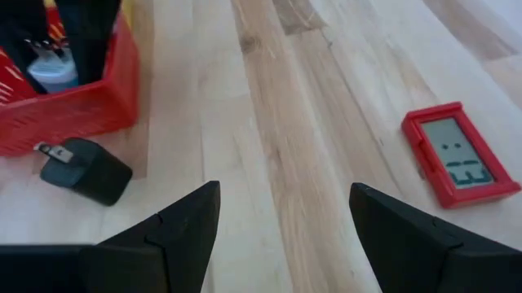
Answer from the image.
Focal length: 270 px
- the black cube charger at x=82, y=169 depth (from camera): 15.8cm
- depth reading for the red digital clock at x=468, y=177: 14.8cm
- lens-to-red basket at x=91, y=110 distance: 19.0cm
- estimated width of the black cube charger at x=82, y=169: 3.1cm
